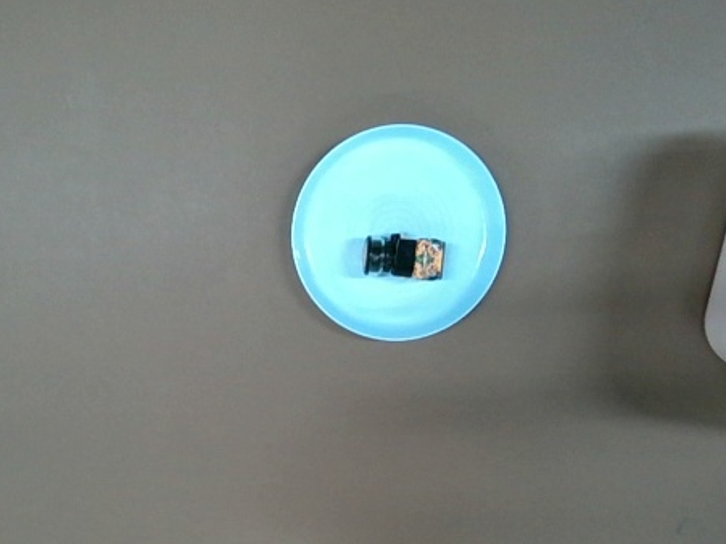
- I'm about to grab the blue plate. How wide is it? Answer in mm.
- around 186 millimetres
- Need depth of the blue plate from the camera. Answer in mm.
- around 549 millimetres
